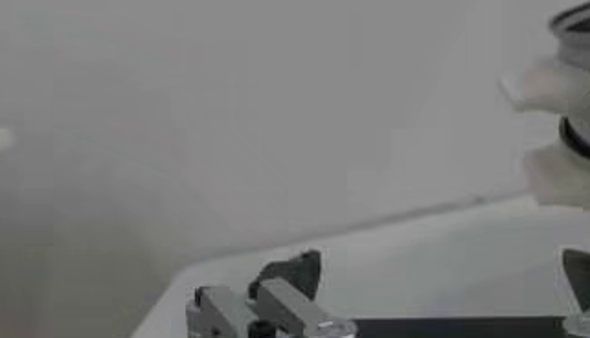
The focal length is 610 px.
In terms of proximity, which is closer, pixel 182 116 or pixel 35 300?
pixel 182 116

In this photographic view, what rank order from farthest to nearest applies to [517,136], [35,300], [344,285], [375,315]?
[35,300] > [517,136] > [344,285] > [375,315]

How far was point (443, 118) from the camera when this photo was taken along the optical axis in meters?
0.656

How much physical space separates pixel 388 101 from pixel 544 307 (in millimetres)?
292

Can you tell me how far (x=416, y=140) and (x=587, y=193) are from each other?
13.84 inches

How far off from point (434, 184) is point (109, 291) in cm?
41.5

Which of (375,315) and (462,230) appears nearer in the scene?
(375,315)

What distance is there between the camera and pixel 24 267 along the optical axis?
807mm

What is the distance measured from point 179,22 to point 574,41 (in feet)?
1.550

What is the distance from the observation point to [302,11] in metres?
0.650

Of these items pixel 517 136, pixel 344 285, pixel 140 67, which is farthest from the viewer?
pixel 140 67

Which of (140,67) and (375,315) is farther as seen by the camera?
(140,67)

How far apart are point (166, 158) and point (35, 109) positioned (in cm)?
15.5

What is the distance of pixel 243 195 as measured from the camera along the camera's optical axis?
0.728m

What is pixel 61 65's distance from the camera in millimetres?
720

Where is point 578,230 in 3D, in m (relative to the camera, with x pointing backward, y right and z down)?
(-0.553, 0.274, 0.062)

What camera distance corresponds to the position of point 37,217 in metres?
0.783

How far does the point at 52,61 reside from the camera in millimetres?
720

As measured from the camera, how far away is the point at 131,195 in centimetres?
75.3

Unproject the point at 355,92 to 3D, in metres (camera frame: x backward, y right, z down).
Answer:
(-0.666, 0.068, -0.084)

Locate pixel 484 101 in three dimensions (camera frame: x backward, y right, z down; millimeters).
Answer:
(-641, 209, -73)

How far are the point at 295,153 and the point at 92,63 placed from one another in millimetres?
243

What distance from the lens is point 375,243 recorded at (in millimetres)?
657
